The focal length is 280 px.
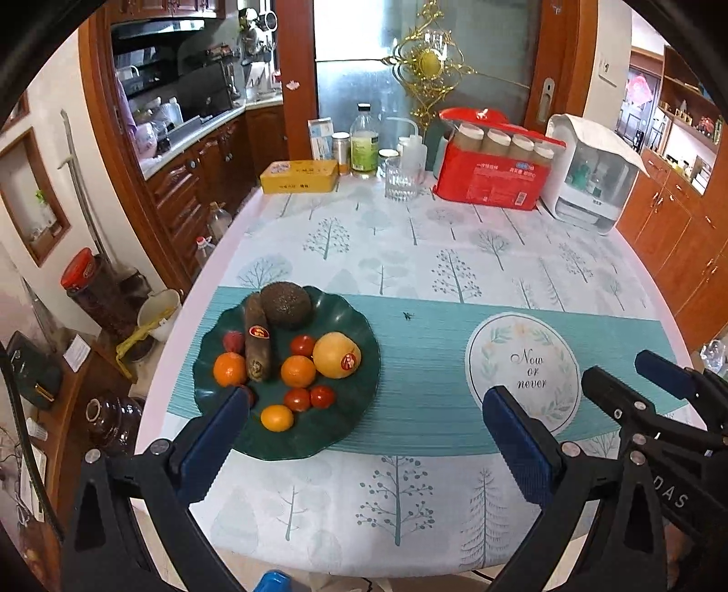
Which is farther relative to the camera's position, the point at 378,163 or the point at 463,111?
the point at 378,163

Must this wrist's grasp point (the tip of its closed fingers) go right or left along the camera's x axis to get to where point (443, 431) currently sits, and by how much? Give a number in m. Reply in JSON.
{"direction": "right", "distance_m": 0.095}

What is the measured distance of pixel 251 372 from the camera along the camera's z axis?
11.08 inches

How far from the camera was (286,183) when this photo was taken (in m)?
0.614

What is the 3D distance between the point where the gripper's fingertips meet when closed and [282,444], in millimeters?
197

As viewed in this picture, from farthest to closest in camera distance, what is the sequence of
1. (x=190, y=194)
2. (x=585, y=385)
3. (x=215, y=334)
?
(x=190, y=194)
(x=215, y=334)
(x=585, y=385)

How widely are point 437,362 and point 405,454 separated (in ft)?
0.421

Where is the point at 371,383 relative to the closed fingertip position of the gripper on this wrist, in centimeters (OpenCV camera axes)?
(1.1, 5.1, 18.2)

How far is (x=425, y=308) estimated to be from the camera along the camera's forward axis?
1.345 feet

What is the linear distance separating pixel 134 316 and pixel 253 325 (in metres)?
1.213

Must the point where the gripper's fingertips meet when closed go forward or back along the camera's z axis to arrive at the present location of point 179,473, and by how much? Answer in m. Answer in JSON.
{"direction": "back", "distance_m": 0.074}

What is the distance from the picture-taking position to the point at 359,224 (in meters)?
0.543

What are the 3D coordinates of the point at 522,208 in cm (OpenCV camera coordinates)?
(41.7, -26.0, 61.0)

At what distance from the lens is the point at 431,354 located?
14.27 inches

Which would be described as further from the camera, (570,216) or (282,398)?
(570,216)

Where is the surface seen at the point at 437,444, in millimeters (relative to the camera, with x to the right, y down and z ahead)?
(86, 156, 287)

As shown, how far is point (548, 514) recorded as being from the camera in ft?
0.137

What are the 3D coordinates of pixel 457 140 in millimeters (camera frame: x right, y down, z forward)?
(197, -352, 484)

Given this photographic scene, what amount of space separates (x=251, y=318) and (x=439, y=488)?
1.016 ft

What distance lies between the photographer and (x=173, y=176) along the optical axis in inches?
42.43

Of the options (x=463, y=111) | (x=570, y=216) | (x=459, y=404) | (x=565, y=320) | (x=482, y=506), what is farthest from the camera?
(x=570, y=216)

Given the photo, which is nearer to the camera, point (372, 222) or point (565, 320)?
point (565, 320)

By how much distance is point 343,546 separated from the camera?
213 mm

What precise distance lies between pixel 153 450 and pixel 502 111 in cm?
92.7

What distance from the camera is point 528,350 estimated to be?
363 millimetres

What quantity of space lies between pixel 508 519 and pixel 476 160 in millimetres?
633

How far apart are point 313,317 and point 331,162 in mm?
466
